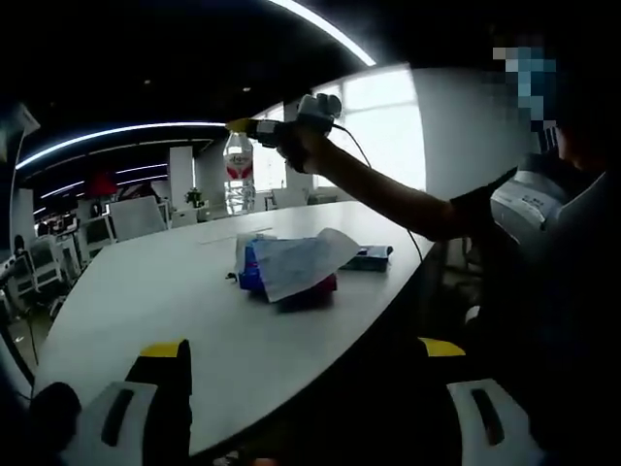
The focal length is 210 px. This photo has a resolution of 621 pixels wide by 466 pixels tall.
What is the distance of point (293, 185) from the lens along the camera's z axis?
3693 millimetres

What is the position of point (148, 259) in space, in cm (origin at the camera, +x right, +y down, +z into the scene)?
(-46.7, 4.4, 47.0)

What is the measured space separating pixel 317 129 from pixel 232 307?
31.5 centimetres

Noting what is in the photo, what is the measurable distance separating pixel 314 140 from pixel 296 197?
2194mm

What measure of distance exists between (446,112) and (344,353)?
267.1 cm

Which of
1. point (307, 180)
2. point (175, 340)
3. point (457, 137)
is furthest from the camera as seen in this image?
point (307, 180)

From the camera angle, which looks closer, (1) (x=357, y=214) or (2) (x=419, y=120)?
(1) (x=357, y=214)

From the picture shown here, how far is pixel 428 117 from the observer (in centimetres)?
178.1

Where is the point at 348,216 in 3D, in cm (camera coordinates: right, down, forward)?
(20.1, -13.6, 99.1)

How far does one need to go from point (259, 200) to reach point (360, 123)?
258.8 centimetres

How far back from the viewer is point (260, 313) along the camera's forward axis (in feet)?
0.82

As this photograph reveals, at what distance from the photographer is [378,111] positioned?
2.24 m

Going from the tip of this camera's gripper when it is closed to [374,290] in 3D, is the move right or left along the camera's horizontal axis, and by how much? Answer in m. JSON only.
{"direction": "right", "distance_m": 0.100}

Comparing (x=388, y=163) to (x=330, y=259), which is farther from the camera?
(x=388, y=163)

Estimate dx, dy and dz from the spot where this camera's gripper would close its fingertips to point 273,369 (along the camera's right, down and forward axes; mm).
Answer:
(-29, 61, 34)

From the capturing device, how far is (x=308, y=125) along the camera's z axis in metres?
0.31

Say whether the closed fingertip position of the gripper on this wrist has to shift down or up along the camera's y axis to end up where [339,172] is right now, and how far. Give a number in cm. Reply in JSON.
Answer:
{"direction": "up", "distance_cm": 16.3}

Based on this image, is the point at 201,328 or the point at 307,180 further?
the point at 307,180

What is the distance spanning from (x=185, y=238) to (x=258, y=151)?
4.05 m

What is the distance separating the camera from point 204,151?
5.40m

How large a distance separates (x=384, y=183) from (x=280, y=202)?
6.760 ft

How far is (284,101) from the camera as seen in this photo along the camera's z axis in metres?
3.27

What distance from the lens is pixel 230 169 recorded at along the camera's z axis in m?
0.33

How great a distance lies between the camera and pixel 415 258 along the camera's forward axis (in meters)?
0.40

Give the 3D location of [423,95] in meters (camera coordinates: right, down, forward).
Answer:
(1.414, -1.822, 1.713)

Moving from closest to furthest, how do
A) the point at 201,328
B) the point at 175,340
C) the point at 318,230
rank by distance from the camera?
the point at 175,340 < the point at 201,328 < the point at 318,230

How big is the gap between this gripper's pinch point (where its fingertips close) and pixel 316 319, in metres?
0.11
